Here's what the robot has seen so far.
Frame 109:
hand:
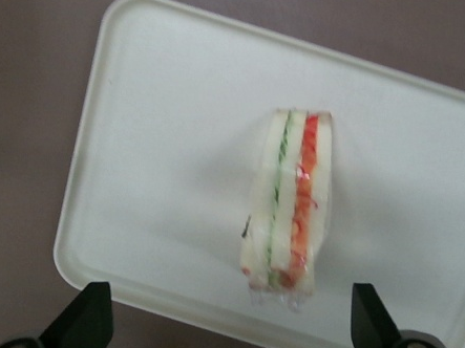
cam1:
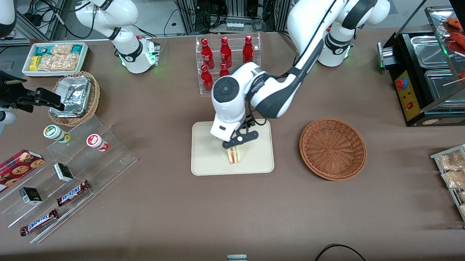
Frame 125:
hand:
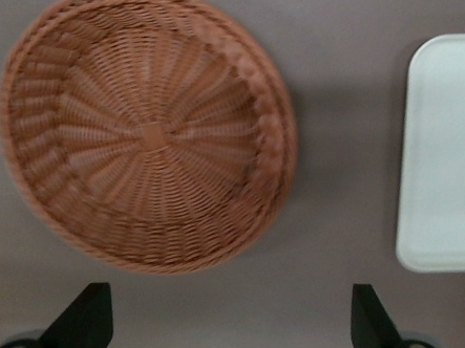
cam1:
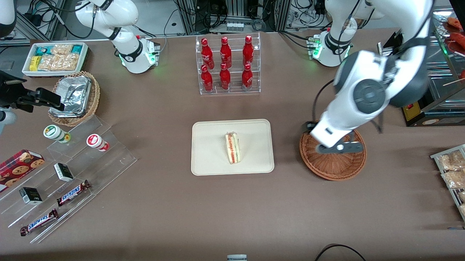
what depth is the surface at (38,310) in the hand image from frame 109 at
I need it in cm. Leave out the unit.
41.0

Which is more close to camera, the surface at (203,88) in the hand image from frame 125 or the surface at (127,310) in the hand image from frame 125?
surface at (203,88) in the hand image from frame 125

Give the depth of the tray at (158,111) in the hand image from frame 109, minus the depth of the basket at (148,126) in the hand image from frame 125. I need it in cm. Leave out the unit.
-8.8

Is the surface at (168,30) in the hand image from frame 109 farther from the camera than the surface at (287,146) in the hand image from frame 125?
No

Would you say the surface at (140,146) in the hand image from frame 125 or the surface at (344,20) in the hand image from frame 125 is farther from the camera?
surface at (140,146) in the hand image from frame 125

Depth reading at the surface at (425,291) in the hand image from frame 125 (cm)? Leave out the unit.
48.4

